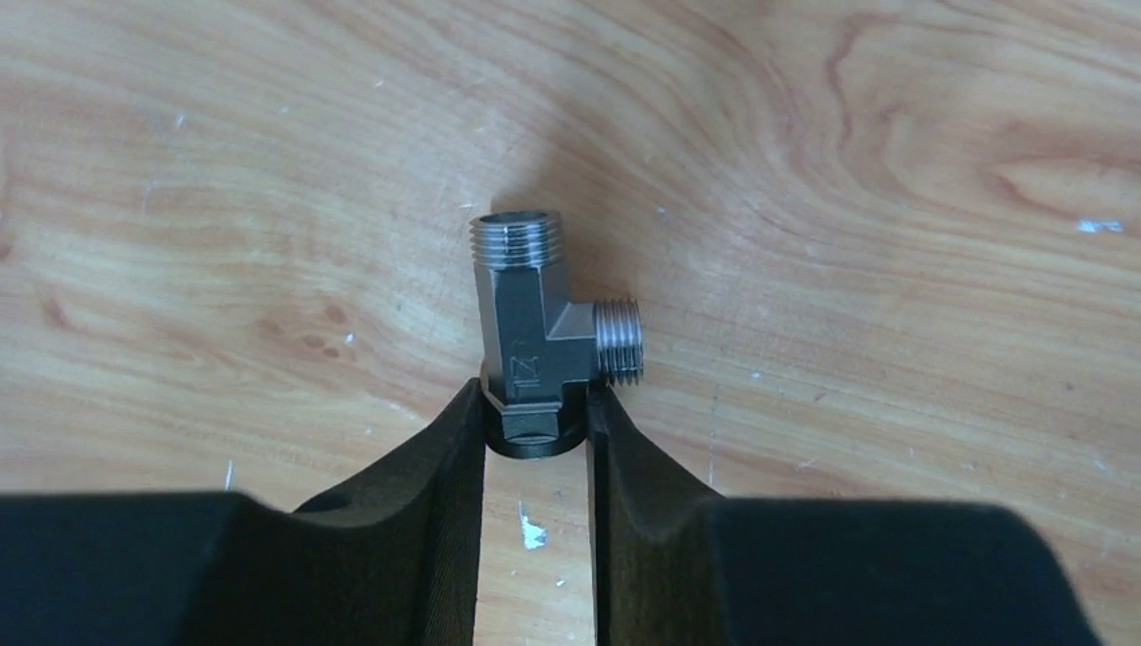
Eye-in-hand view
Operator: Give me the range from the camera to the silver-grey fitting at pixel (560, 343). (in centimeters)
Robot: about 12.6 centimeters
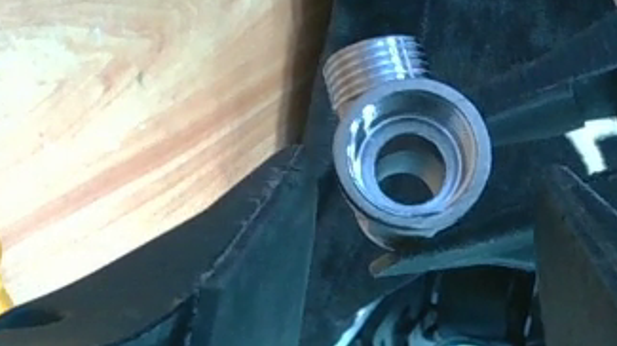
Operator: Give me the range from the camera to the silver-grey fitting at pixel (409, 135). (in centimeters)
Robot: about 14.1 centimeters
